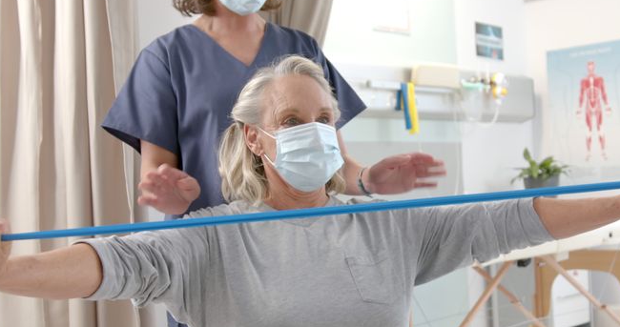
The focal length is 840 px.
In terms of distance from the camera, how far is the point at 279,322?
134 centimetres

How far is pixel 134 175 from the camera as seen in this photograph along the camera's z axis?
8.17 ft

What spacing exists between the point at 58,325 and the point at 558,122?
3.16m

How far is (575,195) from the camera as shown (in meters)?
3.92

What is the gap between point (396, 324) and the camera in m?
1.41

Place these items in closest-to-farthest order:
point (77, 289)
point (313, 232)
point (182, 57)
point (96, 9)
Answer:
point (77, 289), point (313, 232), point (182, 57), point (96, 9)

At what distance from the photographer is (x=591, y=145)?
178 inches

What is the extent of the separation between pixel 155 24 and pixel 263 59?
1.34 metres

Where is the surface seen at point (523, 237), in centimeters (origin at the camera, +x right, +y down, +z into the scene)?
(38, 13, 146)

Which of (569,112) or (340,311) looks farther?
(569,112)

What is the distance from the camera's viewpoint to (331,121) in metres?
1.59

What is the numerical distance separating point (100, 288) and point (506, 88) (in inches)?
136

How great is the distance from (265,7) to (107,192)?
0.75m

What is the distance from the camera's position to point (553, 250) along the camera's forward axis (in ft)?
11.1

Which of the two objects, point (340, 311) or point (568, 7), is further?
point (568, 7)

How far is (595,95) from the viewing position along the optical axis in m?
4.50

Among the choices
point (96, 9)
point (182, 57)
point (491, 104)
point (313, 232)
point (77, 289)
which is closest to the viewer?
point (77, 289)

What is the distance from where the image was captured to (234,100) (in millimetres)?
1794

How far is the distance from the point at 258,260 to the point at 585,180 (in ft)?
11.6

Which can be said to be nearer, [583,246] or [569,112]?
[583,246]

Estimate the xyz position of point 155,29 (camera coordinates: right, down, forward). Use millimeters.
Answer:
(-552, -481, 3085)

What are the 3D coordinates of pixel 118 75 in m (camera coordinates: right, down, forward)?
(-0.53, -0.24, 2.39)

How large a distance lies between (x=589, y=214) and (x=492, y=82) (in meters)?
2.97
